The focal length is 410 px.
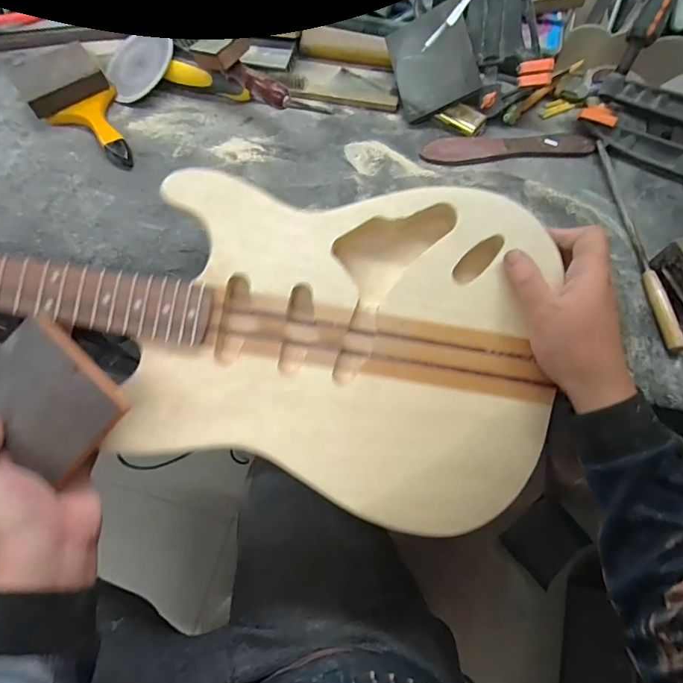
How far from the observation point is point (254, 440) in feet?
1.249

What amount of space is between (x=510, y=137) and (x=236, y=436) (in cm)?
50.5

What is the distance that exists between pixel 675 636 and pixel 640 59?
28.14 inches

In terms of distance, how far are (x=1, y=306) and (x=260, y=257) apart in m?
0.247

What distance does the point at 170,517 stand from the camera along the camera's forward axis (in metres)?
1.211

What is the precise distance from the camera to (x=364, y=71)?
609 millimetres

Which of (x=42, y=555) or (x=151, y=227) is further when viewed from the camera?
(x=151, y=227)

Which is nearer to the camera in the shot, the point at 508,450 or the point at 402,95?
the point at 508,450

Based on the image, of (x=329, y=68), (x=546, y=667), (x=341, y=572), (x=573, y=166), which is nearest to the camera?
(x=341, y=572)

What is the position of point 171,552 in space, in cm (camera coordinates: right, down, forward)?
(-48.5, 60.2, 119.0)

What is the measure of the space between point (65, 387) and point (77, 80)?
431mm

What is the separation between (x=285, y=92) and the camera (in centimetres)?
50.7

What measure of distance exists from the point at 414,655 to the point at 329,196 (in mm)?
523

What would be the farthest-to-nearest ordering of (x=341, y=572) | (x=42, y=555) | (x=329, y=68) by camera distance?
(x=329, y=68), (x=341, y=572), (x=42, y=555)

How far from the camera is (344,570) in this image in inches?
18.70

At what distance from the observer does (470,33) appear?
0.524 metres

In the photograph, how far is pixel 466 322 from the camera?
1.246ft

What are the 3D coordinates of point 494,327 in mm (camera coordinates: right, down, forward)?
(140, -13, 379)

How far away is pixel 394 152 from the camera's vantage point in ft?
1.774

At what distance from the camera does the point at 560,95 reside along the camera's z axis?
1.894 feet

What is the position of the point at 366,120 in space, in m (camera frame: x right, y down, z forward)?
(0.034, -0.301, 0.562)

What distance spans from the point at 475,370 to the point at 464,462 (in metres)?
0.085

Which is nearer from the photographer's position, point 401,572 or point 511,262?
point 511,262
